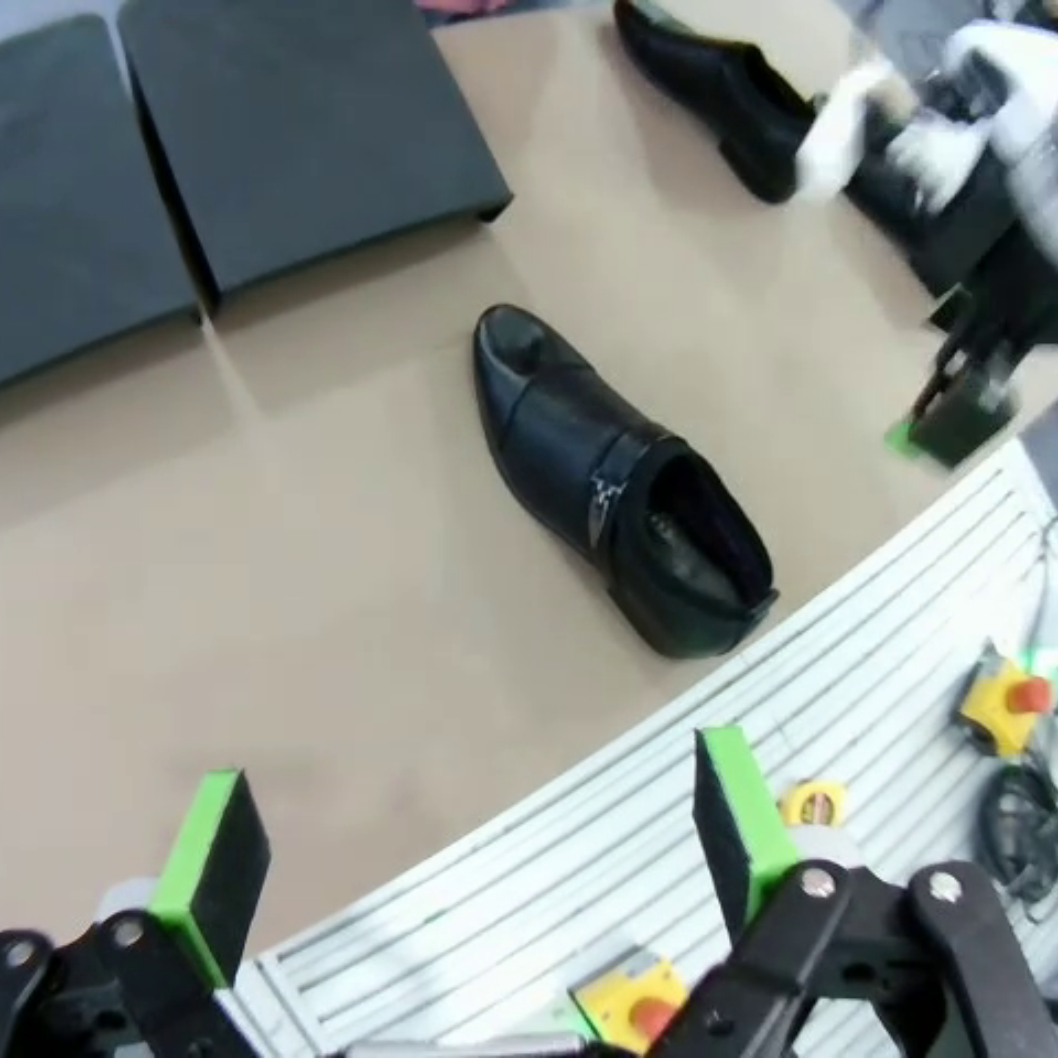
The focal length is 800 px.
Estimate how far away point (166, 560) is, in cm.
47.2
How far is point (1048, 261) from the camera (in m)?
0.234
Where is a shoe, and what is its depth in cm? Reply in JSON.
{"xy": [609, 479], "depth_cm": 46.5}
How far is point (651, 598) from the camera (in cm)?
46.8
